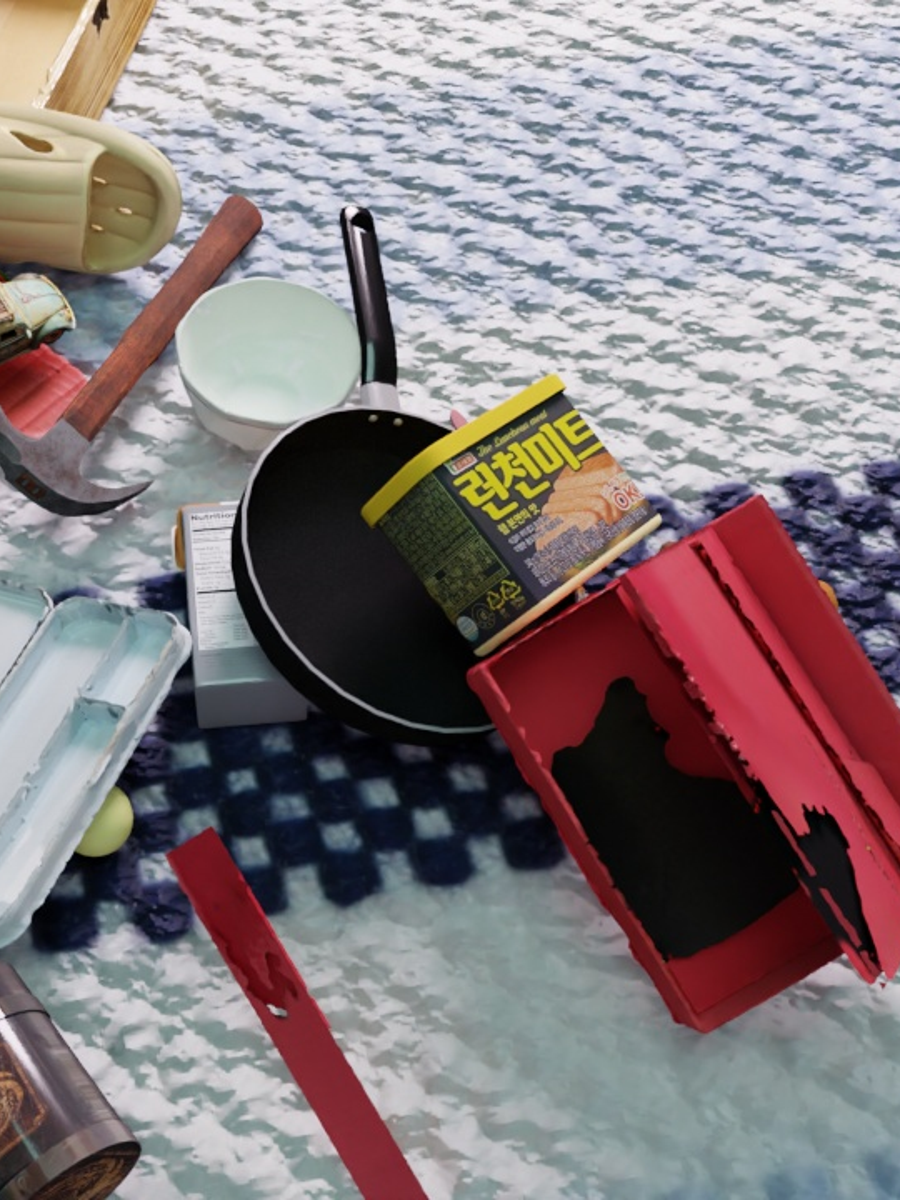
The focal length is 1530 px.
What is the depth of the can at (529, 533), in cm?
82.3
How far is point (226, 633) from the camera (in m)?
0.849
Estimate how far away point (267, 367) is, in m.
0.927
